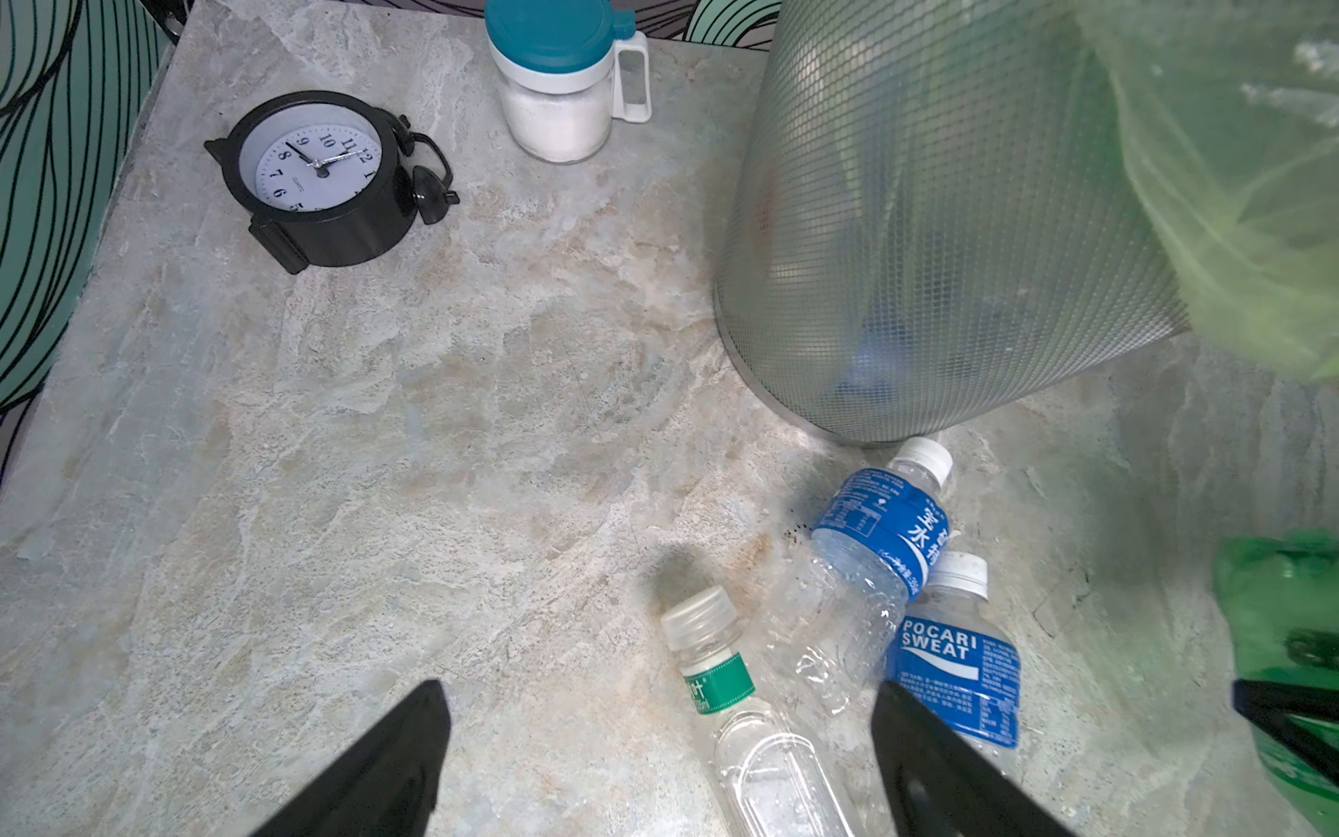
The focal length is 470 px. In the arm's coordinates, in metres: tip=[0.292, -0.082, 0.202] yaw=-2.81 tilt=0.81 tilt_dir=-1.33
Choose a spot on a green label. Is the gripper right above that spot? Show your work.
Green label: at (718, 687)
Going straight down, the gripper lands at: (622, 639)
Error right in the image ≈ 0.047 m
Error up in the image ≈ -0.018 m
Image right, in the arm's axes = (cos(yaw), sin(yaw)) = (cos(-2.81), sin(-2.81)) = (-0.946, -0.326)
Image up, in the arm's axes = (-sin(yaw), cos(yaw)) = (0.326, -0.946)
Move = error right × image right + error up × image up = 0.047 × (-0.946, -0.326) + (-0.018) × (0.326, -0.946) = (-0.050, 0.002) m
Goal = tip + move = (0.292, -0.082) + (-0.050, 0.002) = (0.242, -0.080) m
Distance to move = √((-0.050)² + 0.002²) = 0.050 m
Lined up (within 0.02 m)? 0.050 ≥ 0.02, so no
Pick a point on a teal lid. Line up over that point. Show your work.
Teal lid: at (555, 36)
Going straight down, the gripper lands at: (622, 639)
Error right in the image ≈ -0.054 m
Error up in the image ≈ 0.342 m
Image right, in the arm's axes = (cos(yaw), sin(yaw)) = (cos(-2.81), sin(-2.81)) = (-0.946, -0.326)
Image up, in the arm's axes = (-sin(yaw), cos(yaw)) = (0.326, -0.946)
Move = error right × image right + error up × image up = -0.054 × (-0.946, -0.326) + 0.342 × (0.326, -0.946) = (0.163, -0.306) m
Goal = tip + move = (0.292, -0.082) + (0.163, -0.306) = (0.455, -0.388) m
Distance to move = √(0.163² + (-0.306)²) = 0.347 m
Already lined up (within 0.02 m)? 0.347 ≥ 0.02, so no
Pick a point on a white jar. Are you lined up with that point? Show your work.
White jar: at (560, 109)
Going straight down, the gripper lands at: (622, 639)
Error right in the image ≈ -0.053 m
Error up in the image ≈ 0.329 m
Image right, in the arm's axes = (cos(yaw), sin(yaw)) = (cos(-2.81), sin(-2.81)) = (-0.946, -0.326)
Image up, in the arm's axes = (-sin(yaw), cos(yaw)) = (0.326, -0.946)
Move = error right × image right + error up × image up = -0.053 × (-0.946, -0.326) + 0.329 × (0.326, -0.946) = (0.157, -0.294) m
Goal = tip + move = (0.292, -0.082) + (0.157, -0.294) = (0.449, -0.376) m
Distance to move = √(0.157² + (-0.294)²) = 0.333 m
Lined up (within 0.02 m)? 0.333 ≥ 0.02, so no
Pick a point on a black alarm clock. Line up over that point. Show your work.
Black alarm clock: at (314, 155)
Going straight down, the gripper lands at: (622, 639)
Error right in the image ≈ -0.216 m
Error up in the image ≈ 0.289 m
Image right, in the arm's axes = (cos(yaw), sin(yaw)) = (cos(-2.81), sin(-2.81)) = (-0.946, -0.326)
Image up, in the arm's axes = (-sin(yaw), cos(yaw)) = (0.326, -0.946)
Move = error right × image right + error up × image up = -0.216 × (-0.946, -0.326) + 0.289 × (0.326, -0.946) = (0.299, -0.203) m
Goal = tip + move = (0.292, -0.082) + (0.299, -0.203) = (0.591, -0.285) m
Distance to move = √(0.299² + (-0.203)²) = 0.361 m
Already lined up (within 0.02 m)? 0.361 ≥ 0.02, so no
